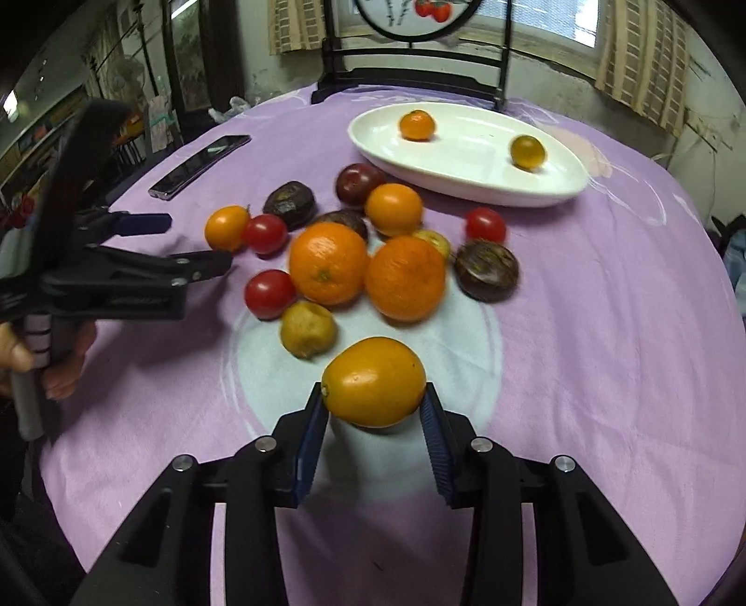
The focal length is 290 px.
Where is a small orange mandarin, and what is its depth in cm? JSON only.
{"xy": [417, 125], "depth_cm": 26.2}
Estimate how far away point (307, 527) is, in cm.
10.1
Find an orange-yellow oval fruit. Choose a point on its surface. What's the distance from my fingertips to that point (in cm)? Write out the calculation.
Where the fingertips would meet: pixel (377, 397), depth ≈ 12.9 cm
Orange-yellow oval fruit: pixel (373, 382), depth ≈ 10.0 cm
Ahead = object depth - fingertip depth = 10.0 - 12.9 = -2.9 cm
Right of the fingertips ≈ -0.2 cm
Down from the fingertips ≈ -1.4 cm
Total distance = √(ahead² + right² + down²) = √((-2.9)² + (-0.2)² + (-1.4)²) = 3.2 cm
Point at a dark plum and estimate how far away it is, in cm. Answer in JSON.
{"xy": [358, 182], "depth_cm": 19.0}
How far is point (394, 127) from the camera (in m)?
0.297
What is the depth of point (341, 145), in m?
0.292
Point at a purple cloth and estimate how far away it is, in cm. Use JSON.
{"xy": [606, 326], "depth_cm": 14.8}
